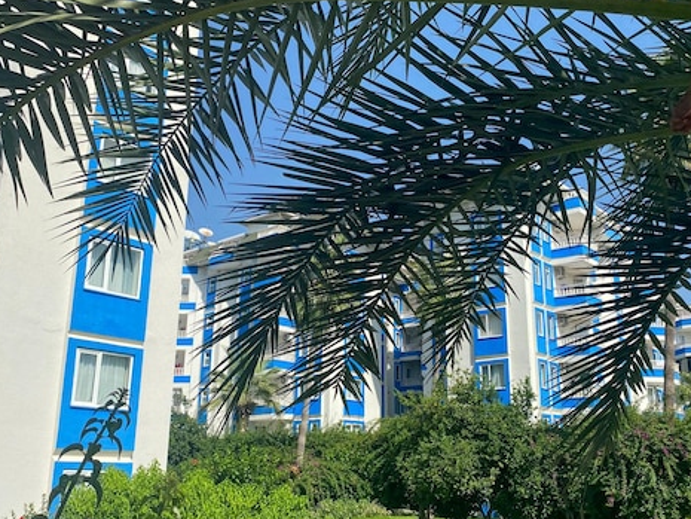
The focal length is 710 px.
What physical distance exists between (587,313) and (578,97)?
1.34 meters

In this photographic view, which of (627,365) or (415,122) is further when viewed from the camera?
(627,365)

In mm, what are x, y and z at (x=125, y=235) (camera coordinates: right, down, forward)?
(-1131, -121, 3713)

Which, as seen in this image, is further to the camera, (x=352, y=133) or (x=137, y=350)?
(x=137, y=350)

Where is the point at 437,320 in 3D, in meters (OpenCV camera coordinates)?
(0.55, 0.36, 4.21)

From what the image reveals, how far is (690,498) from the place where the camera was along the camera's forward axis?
38.3 ft

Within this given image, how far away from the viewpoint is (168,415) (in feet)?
49.6

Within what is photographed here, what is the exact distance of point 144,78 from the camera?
2.41m

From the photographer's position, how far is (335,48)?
3077 mm

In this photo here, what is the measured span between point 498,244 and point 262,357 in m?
1.47

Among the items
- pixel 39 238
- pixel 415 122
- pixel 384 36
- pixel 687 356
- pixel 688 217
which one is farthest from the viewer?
pixel 687 356

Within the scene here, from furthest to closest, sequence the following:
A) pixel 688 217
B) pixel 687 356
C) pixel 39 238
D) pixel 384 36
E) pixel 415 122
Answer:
pixel 687 356 → pixel 39 238 → pixel 688 217 → pixel 415 122 → pixel 384 36

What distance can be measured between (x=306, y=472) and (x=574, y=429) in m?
14.4

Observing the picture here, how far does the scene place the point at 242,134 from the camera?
9.06ft

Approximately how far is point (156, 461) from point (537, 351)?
59.7 feet

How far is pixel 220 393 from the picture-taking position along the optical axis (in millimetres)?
3680

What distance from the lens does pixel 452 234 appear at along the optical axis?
343 centimetres

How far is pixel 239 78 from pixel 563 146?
136 centimetres

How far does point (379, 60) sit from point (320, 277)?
1.56m

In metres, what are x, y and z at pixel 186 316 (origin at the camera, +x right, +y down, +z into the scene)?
(-9.22, 3.28, 41.63)

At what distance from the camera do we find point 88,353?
45.5ft

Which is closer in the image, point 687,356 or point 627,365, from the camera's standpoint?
point 627,365

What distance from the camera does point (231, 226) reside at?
3.15 metres
